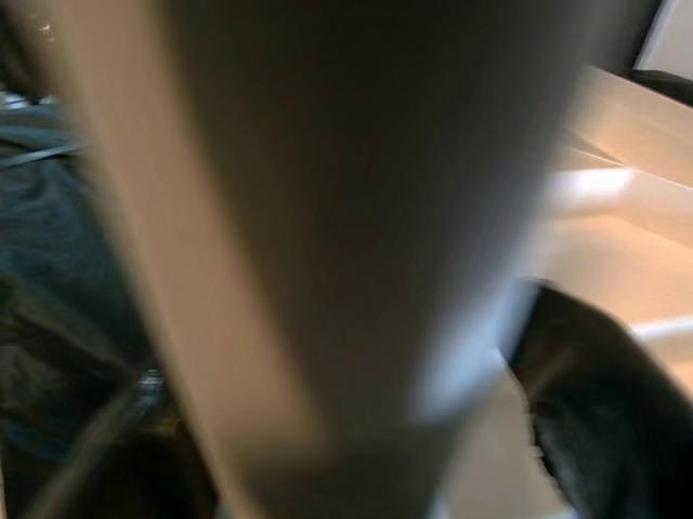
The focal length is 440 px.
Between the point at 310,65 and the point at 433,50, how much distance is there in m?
0.019

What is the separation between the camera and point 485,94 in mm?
75

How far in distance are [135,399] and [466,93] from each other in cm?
7.0

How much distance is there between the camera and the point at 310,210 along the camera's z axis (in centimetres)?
7.3

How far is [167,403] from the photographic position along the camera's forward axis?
6.3cm

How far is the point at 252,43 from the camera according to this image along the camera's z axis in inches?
2.63

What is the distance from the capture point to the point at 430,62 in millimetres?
68

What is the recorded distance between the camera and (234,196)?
7.7 cm

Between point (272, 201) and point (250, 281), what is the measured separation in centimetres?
1.5

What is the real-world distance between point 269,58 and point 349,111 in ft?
0.049

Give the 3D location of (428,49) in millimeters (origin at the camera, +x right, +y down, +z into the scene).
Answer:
(13, -32, 67)

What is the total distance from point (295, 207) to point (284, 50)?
2.4cm

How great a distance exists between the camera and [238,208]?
77 mm

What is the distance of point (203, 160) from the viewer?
0.263 feet

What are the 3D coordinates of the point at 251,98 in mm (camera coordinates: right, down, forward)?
(-15, -25, 71)

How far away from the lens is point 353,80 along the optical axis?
68 millimetres

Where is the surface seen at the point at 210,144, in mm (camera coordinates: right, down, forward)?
(-24, -20, 78)

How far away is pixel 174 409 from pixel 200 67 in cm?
5.3
